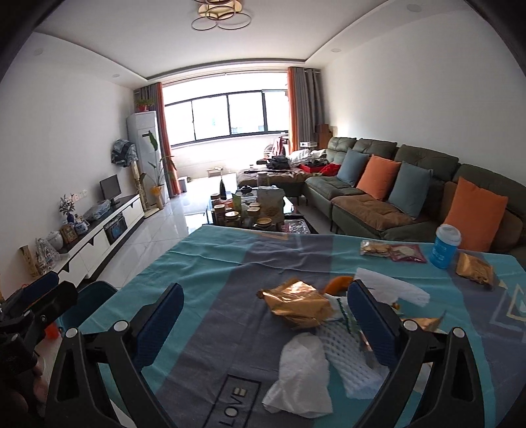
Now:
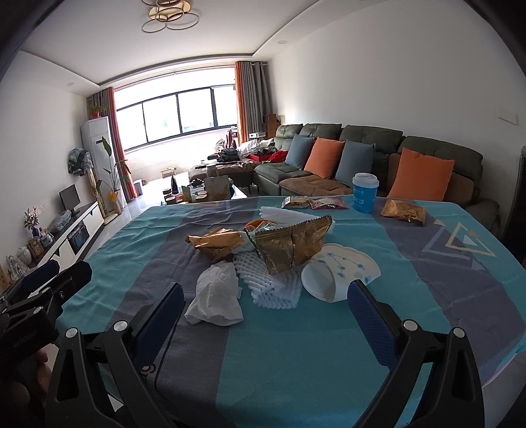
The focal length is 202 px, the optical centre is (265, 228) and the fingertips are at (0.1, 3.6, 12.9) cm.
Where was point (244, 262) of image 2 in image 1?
[332, 339]
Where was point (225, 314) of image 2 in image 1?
[314, 409]
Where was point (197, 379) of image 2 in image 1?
out of view
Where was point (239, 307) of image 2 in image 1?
[329, 399]
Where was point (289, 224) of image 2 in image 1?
[390, 298]
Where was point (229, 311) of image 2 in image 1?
[318, 404]
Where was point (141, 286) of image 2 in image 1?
[199, 349]
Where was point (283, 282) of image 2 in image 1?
[381, 376]
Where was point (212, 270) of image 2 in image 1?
[299, 351]
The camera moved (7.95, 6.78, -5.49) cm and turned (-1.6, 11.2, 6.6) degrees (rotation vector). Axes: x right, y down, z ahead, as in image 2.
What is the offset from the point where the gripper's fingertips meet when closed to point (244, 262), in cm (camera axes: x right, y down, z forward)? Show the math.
In image 1: (332, 339)
Lens distortion: too large to triangulate
Estimated depth ≈ 27.4 cm
Right of the camera = (x − centre x) × depth ÷ focal length = (244 − 265) × 27.4 ÷ 202 = -2.8 cm
Down from the camera = (y − centre y) × depth ÷ focal length = (262 − 228) × 27.4 ÷ 202 = 4.6 cm
Offset = (right, down, depth) − fingertips = (-2.8, 4.6, 27.4) − (0.1, 3.6, 12.9) = (-2.9, 1.0, 14.5) cm
Between the fingers? no
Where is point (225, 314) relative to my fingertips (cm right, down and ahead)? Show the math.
In image 1: (314, 409)
Lens distortion: too large to triangulate
Estimated depth ≈ 19.1 cm
Right of the camera ≈ -4.1 cm
Down from the camera ≈ 8.8 cm
Offset = (right, down, depth) − fingertips = (-4.1, 8.8, 19.1) − (0.1, 3.6, 12.9) = (-4.2, 5.2, 6.2) cm
Between the fingers? no
